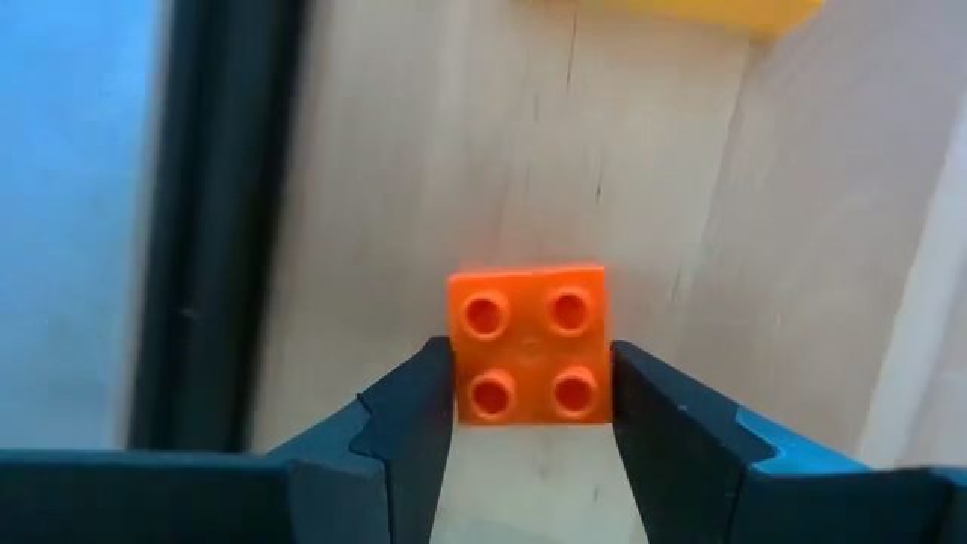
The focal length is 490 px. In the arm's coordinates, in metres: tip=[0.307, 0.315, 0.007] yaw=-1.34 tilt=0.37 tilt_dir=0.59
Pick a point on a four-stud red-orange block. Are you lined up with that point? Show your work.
Four-stud red-orange block: at (529, 315)
Spot straight below the gripper: (532, 363)
Offset right in the picture: about 0.000 m
Offset up in the picture: about 0.011 m
Picture right, in the arm's axes = (cos(yaw), sin(yaw)) = (cos(-1.34), sin(-1.34)) = (0.229, -0.973)
Picture up, in the arm's axes = (-sin(yaw), cos(yaw)) = (0.973, 0.229)
Move = offset right * picture right + offset up * picture up = 0.000 * (0.229, -0.973) + 0.011 * (0.973, 0.229) = (0.011, 0.003) m
Target = tip + move = (0.307, 0.315) + (0.011, 0.003) = (0.318, 0.318) m
Length of the move = sqrt(0.011^2 + 0.003^2) = 0.011 m
Lined up (within 0.02 m)? 0.011 < 0.02, so yes
